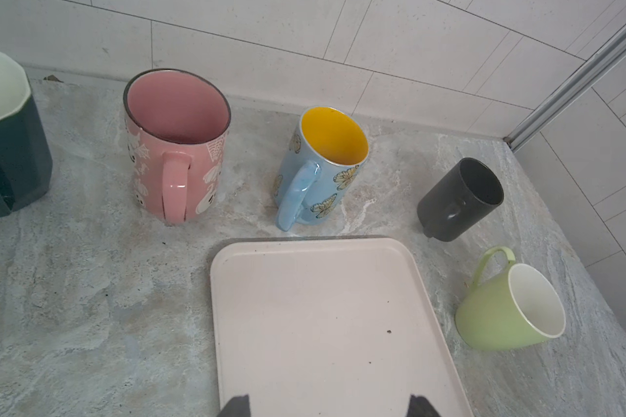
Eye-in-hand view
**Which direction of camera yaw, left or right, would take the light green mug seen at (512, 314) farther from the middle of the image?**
left

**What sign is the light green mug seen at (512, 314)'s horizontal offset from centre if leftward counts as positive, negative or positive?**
negative

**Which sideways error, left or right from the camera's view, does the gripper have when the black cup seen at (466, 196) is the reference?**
left

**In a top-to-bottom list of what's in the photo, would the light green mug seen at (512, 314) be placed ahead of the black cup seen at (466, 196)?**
no

